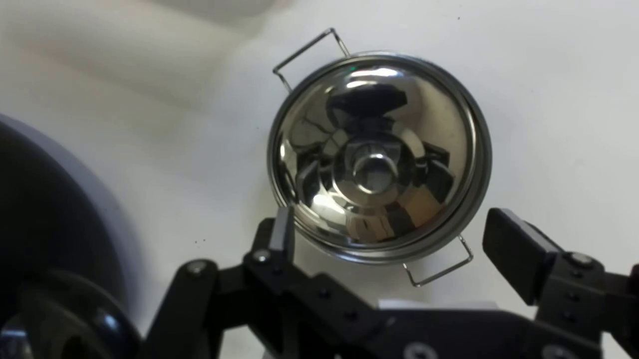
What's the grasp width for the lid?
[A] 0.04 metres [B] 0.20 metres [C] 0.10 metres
C
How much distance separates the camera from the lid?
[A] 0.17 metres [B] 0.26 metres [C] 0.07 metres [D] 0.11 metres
A
